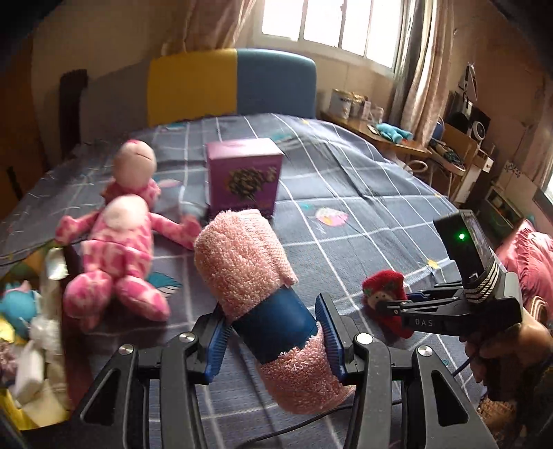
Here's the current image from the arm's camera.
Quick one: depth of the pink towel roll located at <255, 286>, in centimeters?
9.6 centimeters from the camera.

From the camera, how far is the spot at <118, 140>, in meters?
Its depth is about 0.545 meters.

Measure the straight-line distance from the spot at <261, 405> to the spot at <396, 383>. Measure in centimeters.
About 15.3 centimeters apart.

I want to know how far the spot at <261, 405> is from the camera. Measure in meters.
Roughly 0.155 meters from the viewpoint.

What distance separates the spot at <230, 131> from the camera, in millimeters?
The camera is 613 millimeters from the spot at <230, 131>.

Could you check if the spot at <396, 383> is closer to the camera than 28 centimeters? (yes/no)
Yes

